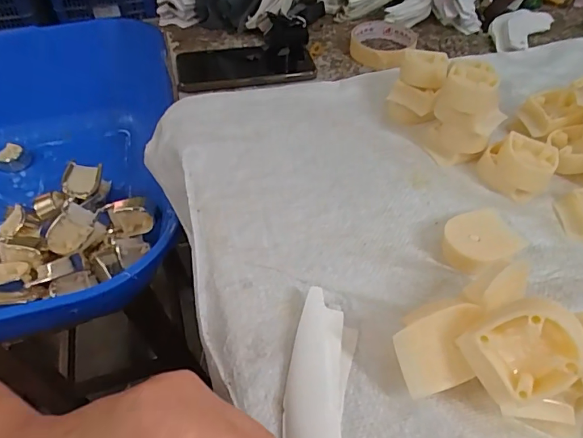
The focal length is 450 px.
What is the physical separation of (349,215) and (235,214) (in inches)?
3.98

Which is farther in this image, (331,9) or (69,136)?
(69,136)

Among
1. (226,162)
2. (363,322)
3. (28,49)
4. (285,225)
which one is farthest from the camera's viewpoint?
(28,49)

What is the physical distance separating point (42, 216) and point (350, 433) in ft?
1.866

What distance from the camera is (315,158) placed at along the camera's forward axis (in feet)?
1.451

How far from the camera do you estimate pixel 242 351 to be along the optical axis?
1.044ft

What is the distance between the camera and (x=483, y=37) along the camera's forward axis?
623 mm

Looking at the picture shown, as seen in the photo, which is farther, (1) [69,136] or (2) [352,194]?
(1) [69,136]

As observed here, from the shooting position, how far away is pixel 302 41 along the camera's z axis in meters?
0.625

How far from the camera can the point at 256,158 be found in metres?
0.440

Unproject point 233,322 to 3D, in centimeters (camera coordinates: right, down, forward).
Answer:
(-4.2, 7.5, 33.3)

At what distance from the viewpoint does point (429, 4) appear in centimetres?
66.2

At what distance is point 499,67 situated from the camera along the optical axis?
53.9cm

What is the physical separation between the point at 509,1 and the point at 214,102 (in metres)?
0.503

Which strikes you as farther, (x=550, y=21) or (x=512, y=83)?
(x=550, y=21)

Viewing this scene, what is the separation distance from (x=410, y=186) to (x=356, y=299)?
0.137 meters

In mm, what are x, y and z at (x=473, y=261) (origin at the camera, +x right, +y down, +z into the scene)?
(139, 32, 340)

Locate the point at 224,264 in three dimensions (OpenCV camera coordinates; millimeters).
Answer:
(-53, 36, 368)

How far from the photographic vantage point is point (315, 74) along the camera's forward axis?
54.8cm

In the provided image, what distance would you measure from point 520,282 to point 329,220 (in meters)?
0.160

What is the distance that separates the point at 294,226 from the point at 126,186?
49.3 centimetres

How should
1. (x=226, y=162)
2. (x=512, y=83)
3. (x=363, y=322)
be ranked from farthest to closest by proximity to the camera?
(x=512, y=83) > (x=226, y=162) > (x=363, y=322)

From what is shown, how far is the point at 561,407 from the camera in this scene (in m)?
0.267
